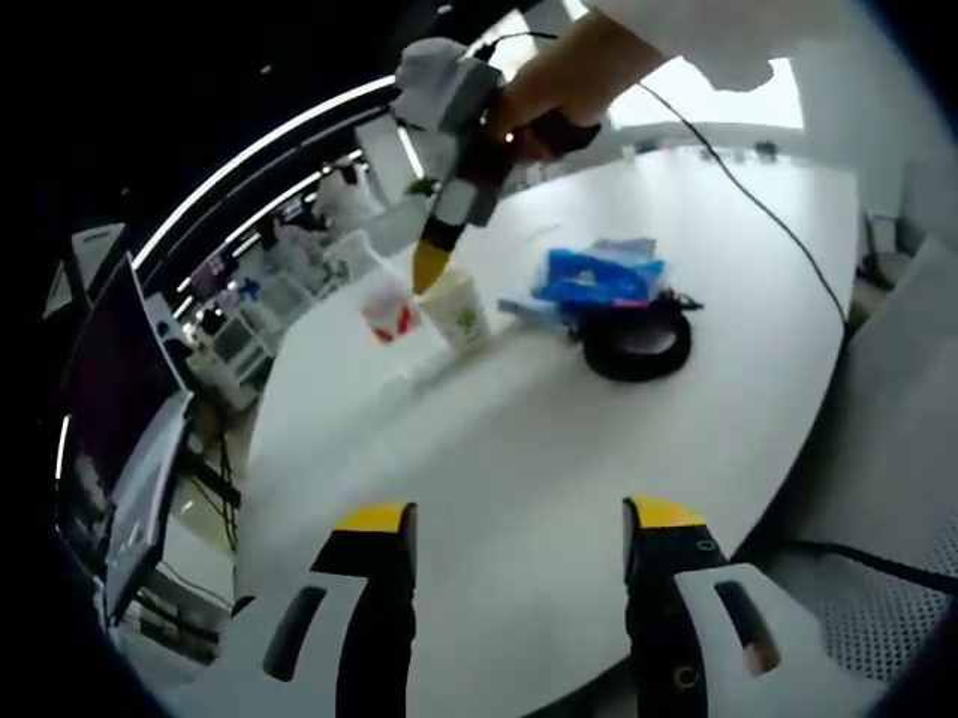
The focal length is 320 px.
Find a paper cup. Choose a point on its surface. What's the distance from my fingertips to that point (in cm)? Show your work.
Where the fingertips would meet: pixel (502, 491), depth: about 12.4 cm
Paper cup: pixel (451, 302), depth: about 31.5 cm
Ahead = object depth - fingertip depth = 31.5 - 12.4 = 19.1 cm
Right of the fingertips: about -5.6 cm
Down from the fingertips: about -11.7 cm
Straight-line distance = sqrt(ahead^2 + right^2 + down^2) = sqrt(19.1^2 + (-5.6)^2 + (-11.7)^2) = 23.1 cm
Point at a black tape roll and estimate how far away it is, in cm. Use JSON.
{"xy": [606, 329], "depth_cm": 29.4}
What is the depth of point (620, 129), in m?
2.091
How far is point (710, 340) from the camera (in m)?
0.249
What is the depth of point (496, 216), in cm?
92.8
